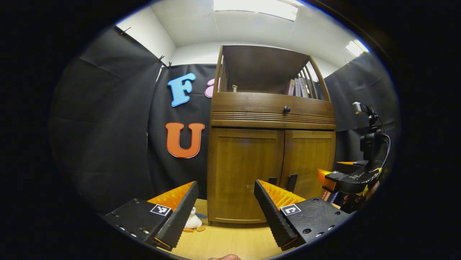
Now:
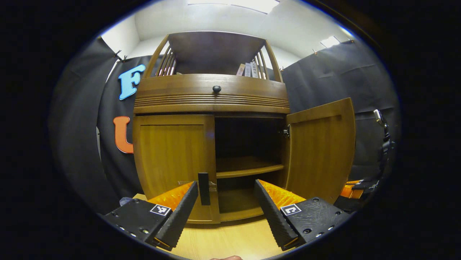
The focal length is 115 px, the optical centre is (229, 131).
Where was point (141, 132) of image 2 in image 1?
[218, 143]
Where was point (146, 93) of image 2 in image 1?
[223, 107]
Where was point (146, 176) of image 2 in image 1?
[216, 182]
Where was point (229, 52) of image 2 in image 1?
[279, 67]
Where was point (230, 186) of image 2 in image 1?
hidden
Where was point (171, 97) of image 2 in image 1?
[249, 114]
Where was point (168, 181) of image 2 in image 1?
[237, 186]
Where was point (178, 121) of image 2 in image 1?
[255, 135]
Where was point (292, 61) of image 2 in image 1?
[329, 71]
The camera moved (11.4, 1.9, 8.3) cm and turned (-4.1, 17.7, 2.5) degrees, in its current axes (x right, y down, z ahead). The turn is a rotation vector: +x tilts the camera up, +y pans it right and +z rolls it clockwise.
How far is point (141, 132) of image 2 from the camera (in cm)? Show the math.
Match in image 1: (218, 143)
Lens distortion: too large to triangulate
Depth by eye ~ 27.4 cm
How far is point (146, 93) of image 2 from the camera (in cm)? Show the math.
Match in image 1: (223, 107)
Lens distortion: too large to triangulate
Depth by eye ~ 27.8 cm
